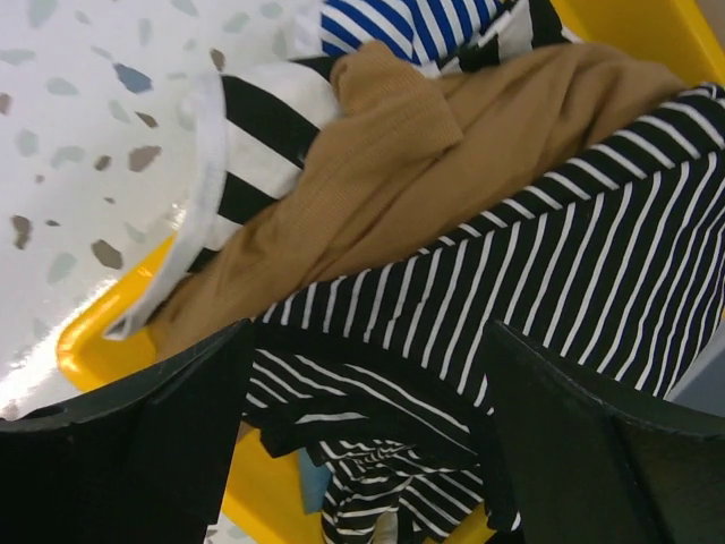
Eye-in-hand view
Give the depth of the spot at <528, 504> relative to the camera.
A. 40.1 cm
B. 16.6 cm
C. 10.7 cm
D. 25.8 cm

C. 10.7 cm

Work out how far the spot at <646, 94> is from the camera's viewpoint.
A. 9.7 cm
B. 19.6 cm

B. 19.6 cm

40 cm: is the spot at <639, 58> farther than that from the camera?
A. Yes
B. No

B. No

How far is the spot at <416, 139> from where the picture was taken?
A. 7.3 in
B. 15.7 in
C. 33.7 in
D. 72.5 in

A. 7.3 in

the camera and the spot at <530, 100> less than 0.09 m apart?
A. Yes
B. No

B. No

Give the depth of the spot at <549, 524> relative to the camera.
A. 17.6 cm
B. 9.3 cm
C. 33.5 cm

B. 9.3 cm

